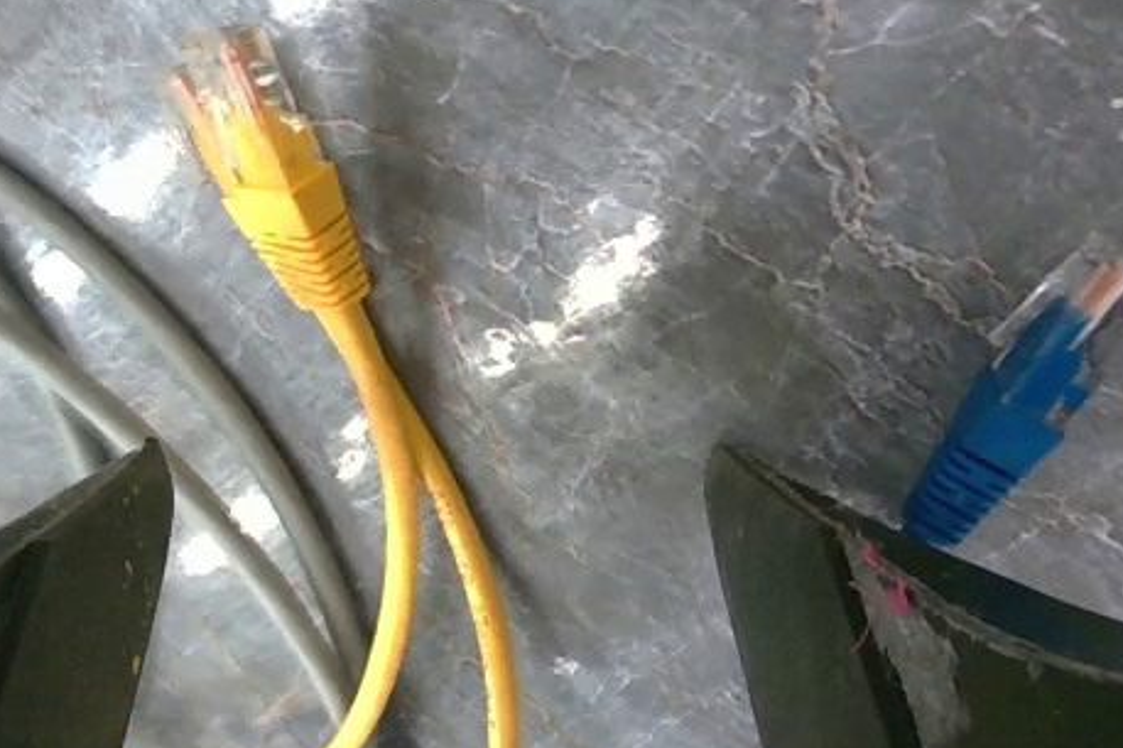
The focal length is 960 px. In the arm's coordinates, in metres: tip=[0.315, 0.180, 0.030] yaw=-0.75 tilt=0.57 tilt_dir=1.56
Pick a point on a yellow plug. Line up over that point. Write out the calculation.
Yellow plug: pixel (256, 145)
Where the gripper would land: (487, 414)
Error right in the picture ~ -0.033 m
Error up in the picture ~ 0.047 m
Picture right, in the arm's axes = (cos(yaw), sin(yaw)) = (cos(-0.75), sin(-0.75)) = (0.732, -0.682)
Picture up, in the arm's axes = (-sin(yaw), cos(yaw)) = (0.682, 0.732)
Move = error right * picture right + error up * picture up = -0.033 * (0.732, -0.682) + 0.047 * (0.682, 0.732) = (0.008, 0.057) m
Goal = tip + move = (0.315, 0.180) + (0.008, 0.057) = (0.323, 0.237) m
Length of the move = sqrt(0.008**2 + 0.057**2) = 0.058 m
Lined up already (within 0.02 m)? 0.058 >= 0.02, so no
